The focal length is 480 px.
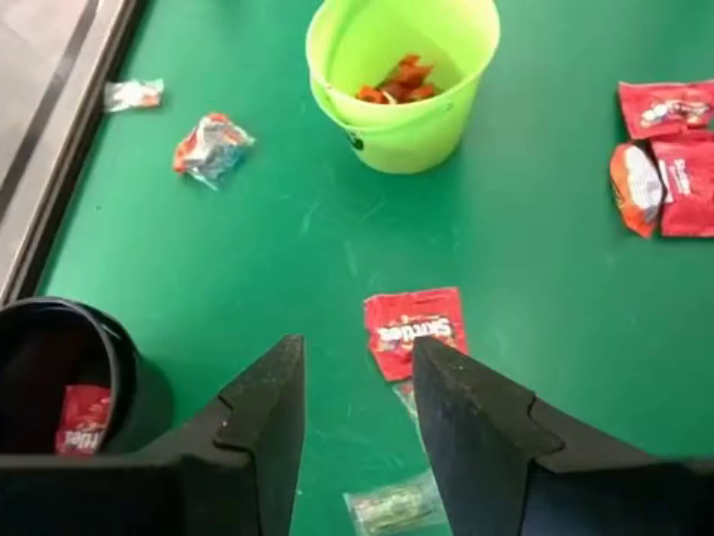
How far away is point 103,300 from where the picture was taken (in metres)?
0.453

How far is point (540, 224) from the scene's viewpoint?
0.427m

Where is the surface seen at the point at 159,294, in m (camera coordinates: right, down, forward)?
(-0.189, 0.025, 0.447)

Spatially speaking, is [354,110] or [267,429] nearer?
[267,429]

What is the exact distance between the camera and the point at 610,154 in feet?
1.452

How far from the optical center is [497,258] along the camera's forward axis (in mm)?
420

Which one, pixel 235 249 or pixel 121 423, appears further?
pixel 235 249

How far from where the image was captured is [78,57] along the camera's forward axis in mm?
1812

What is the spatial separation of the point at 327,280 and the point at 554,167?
22.6 cm

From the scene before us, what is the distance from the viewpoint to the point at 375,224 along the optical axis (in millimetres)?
446

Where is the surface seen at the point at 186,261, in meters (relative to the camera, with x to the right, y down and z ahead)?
(-0.166, -0.007, 0.457)

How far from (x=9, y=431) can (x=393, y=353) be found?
1.036 feet

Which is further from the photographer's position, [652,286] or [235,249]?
[235,249]

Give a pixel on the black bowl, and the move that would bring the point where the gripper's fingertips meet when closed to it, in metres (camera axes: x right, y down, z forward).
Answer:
(2,378), offset (-0.283, 0.068, 0.247)

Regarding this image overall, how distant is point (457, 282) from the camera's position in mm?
416

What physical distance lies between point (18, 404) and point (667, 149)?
57.8cm

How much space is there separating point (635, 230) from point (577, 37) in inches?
8.39

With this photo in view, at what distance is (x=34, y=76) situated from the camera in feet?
5.934
